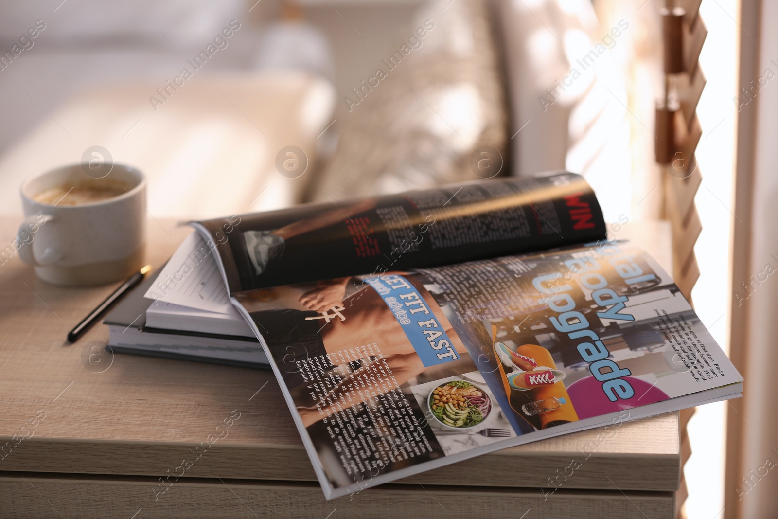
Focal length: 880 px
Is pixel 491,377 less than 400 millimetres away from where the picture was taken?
Nope.
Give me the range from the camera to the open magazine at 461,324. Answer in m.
Approx. 0.594 metres.
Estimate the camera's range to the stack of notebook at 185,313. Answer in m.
Approx. 0.611 metres.
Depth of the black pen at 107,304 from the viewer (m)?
Approx. 0.689 metres.
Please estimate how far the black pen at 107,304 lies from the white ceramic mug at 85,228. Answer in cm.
Approx. 6.2 centimetres.
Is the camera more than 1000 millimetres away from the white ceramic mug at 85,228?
Nope.
